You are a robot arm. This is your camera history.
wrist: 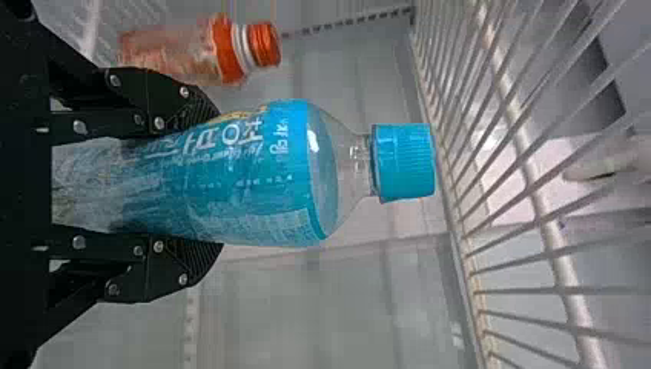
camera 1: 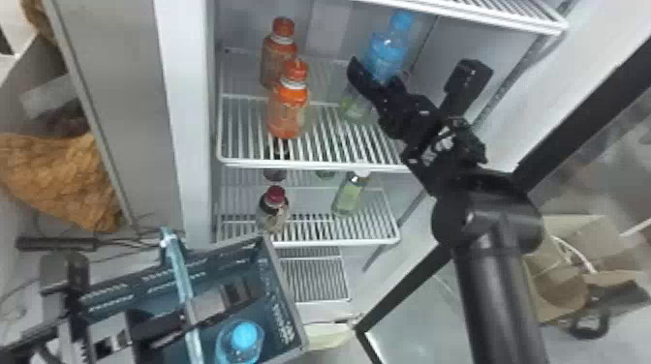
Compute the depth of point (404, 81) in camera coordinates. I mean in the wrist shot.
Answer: 41.5 cm
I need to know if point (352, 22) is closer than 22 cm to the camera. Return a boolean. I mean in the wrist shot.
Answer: false
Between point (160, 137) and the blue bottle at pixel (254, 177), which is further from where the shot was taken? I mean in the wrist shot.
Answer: point (160, 137)
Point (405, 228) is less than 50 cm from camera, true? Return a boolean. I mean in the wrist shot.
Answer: true
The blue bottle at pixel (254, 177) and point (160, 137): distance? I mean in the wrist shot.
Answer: 5.1 cm
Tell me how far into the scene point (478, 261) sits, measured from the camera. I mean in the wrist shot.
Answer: 33.0 cm
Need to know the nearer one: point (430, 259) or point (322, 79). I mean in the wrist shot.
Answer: point (430, 259)
